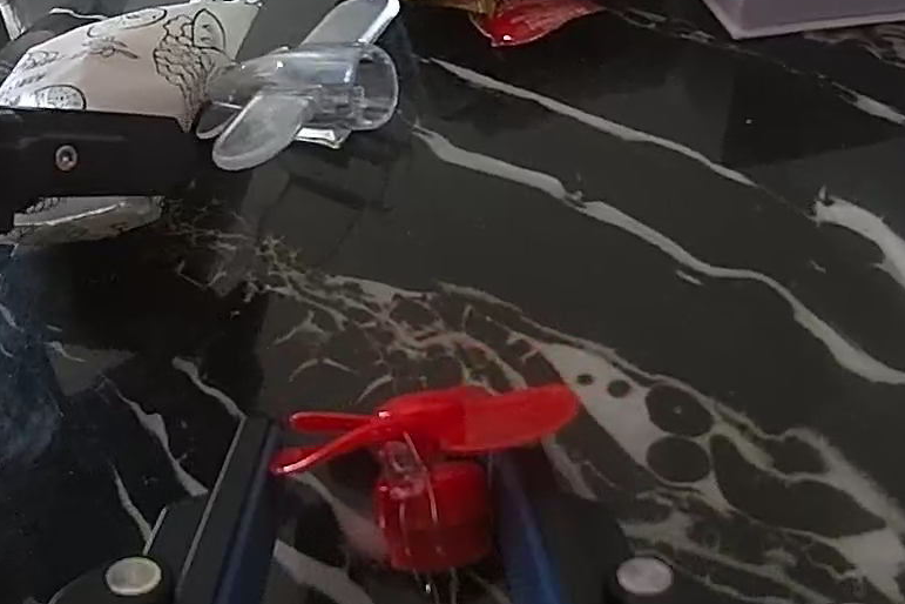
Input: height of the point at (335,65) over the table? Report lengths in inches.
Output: 1.0 in
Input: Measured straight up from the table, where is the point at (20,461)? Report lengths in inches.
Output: 0.0 in
